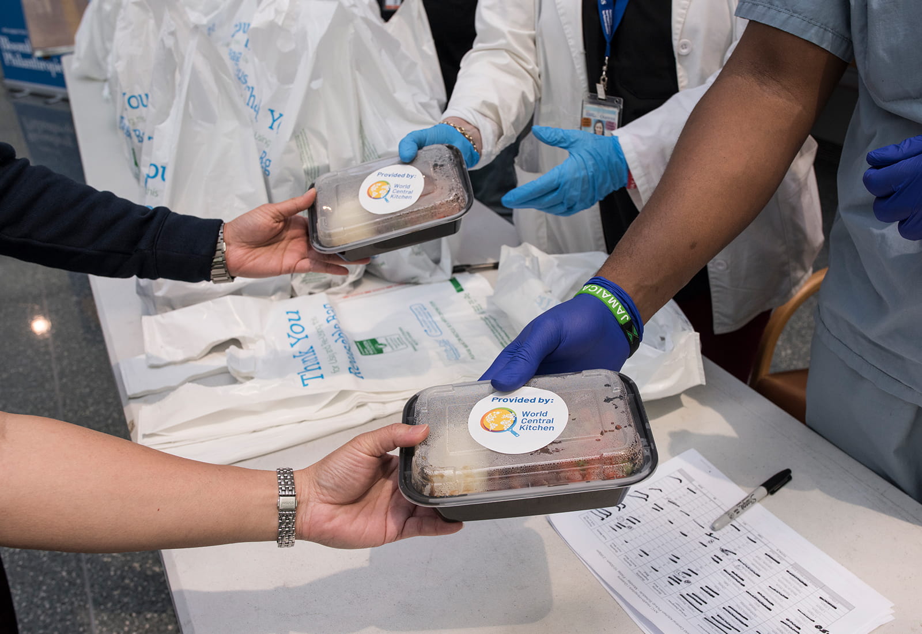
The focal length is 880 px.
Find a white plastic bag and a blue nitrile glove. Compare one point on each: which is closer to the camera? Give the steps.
White plastic bag: pixel (317, 360), depth ≈ 96.2 cm
Blue nitrile glove: pixel (573, 336), depth ≈ 76.3 cm
Depths: 76.3 < 96.2
Answer: blue nitrile glove
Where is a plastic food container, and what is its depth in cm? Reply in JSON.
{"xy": [514, 425], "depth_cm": 67.5}
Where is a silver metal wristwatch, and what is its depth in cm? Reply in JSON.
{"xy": [286, 507], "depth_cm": 71.5}
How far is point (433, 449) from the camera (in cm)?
67.3
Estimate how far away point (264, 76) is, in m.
1.124
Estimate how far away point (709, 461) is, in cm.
86.8
